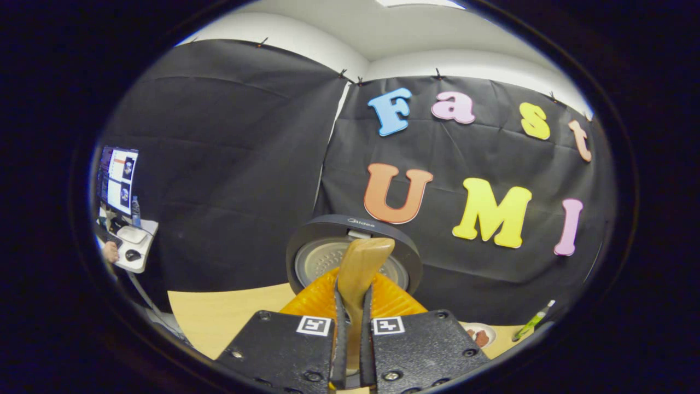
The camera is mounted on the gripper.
Between the point at (363,158) and the point at (485,170), which is at greater depth?
=> the point at (363,158)
What's the depth of the point at (425,234) in this frame?
=> approx. 743 millimeters
What's the range from the camera to the point at (450,206)?
=> approx. 714 millimeters
From where the camera stands, is the point at (341,104) or the point at (231,310) closer?
=> the point at (231,310)
